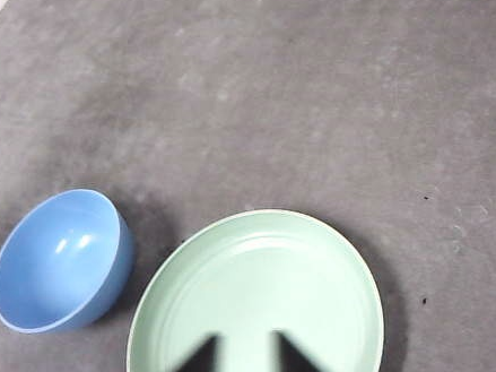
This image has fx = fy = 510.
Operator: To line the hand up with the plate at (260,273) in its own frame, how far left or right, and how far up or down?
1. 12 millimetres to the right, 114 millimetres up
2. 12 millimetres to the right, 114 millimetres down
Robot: 2
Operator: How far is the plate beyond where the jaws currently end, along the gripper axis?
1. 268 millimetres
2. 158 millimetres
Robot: 1
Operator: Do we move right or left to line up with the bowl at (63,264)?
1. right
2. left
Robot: 2
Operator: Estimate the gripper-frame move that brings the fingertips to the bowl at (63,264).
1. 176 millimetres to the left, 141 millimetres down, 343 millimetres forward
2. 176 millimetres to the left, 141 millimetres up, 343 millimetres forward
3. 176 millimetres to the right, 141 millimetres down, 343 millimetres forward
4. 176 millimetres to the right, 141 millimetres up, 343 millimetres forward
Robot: 1
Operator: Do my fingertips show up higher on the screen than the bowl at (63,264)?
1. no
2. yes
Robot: 1
